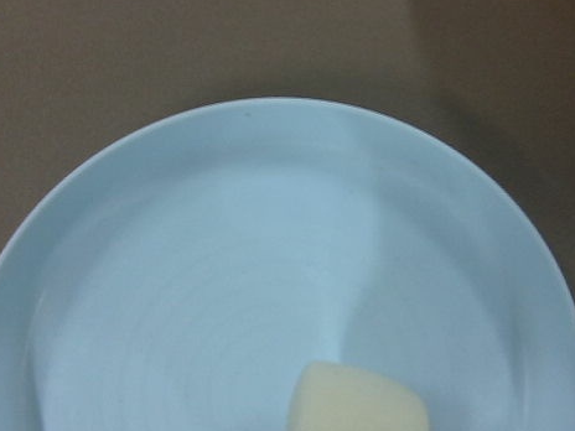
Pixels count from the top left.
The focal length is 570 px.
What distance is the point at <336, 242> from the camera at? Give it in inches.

I'd say 7.3 in.

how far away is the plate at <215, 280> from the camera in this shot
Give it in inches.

Its depth is about 7.2 in.

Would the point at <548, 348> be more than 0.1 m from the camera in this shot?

Yes

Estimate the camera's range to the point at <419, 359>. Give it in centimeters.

Somewhere near 18.5 cm.

